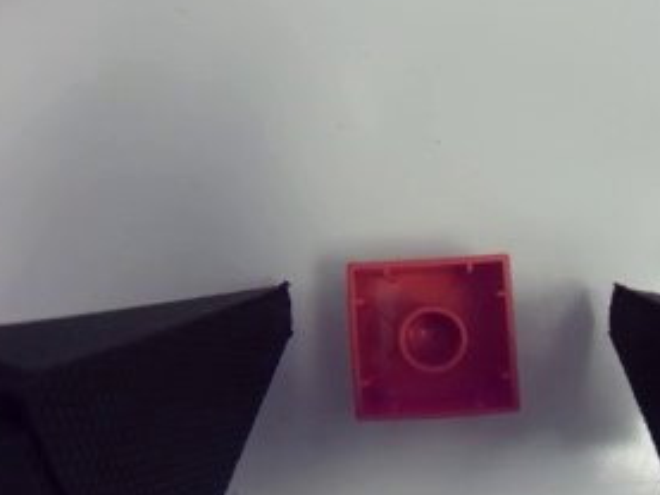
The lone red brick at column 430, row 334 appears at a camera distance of 4.1 inches.
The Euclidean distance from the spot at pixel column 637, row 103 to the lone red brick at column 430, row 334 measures 3.1 inches.
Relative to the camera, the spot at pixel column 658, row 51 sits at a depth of 4.6 inches.
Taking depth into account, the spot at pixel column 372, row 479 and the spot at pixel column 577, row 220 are 3.1 inches apart.
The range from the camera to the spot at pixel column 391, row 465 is 4.8 inches.
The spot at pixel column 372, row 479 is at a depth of 4.8 inches.
